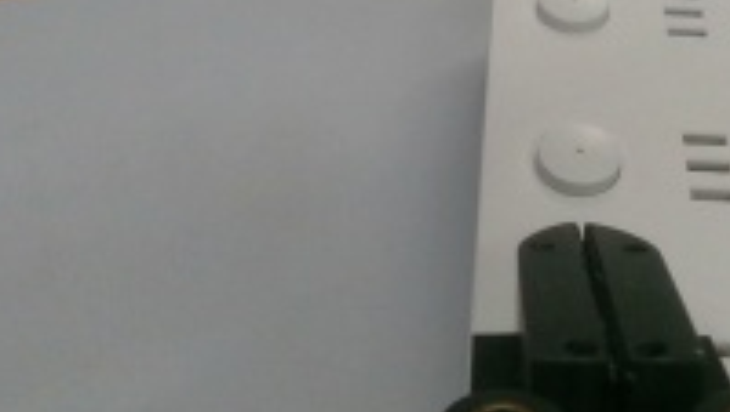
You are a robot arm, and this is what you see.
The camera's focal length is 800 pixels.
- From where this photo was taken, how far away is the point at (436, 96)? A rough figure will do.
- The depth is 7in.
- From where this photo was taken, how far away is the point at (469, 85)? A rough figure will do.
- The depth is 8in.
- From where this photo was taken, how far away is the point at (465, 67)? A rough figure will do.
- The depth is 8in.
